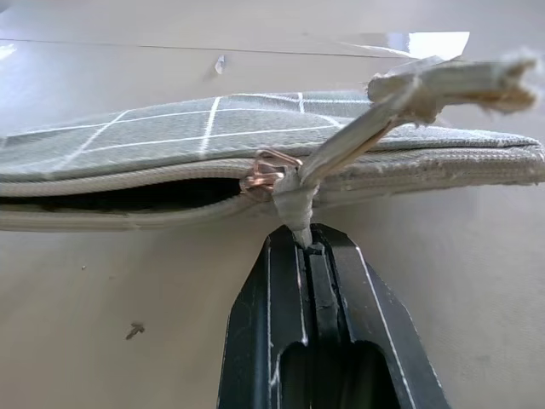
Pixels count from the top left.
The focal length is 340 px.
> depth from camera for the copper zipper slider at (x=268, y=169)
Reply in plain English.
The range from the camera to the copper zipper slider at (x=268, y=169) is 78 mm.
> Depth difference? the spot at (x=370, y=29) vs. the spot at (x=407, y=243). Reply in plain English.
The additional distance from the camera to the spot at (x=370, y=29), beyond the spot at (x=407, y=243), is 108 mm.
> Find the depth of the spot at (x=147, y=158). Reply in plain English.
The depth of the spot at (x=147, y=158) is 85 mm.
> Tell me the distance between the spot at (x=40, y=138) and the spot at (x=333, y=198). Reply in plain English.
Measured in 3D, the distance from the spot at (x=40, y=138) to the spot at (x=333, y=198) is 110 mm.
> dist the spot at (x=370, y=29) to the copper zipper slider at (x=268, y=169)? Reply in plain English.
Between the spot at (x=370, y=29) and the copper zipper slider at (x=268, y=169), the distance is 210 mm.
